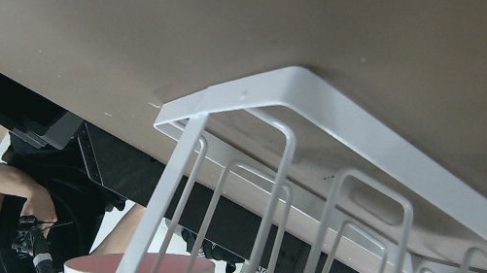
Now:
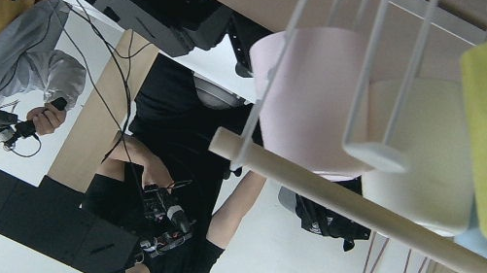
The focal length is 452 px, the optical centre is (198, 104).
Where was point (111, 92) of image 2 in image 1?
out of view
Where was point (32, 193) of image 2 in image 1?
out of view
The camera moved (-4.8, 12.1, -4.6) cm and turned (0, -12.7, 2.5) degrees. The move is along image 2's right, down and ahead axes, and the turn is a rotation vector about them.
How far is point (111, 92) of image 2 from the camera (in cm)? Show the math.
In image 1: out of view, so can't triangulate
Depth by eye ≈ 103.2 cm
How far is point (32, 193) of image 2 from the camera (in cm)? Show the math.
In image 1: out of view, so can't triangulate
Depth by eye ≈ 99.7 cm
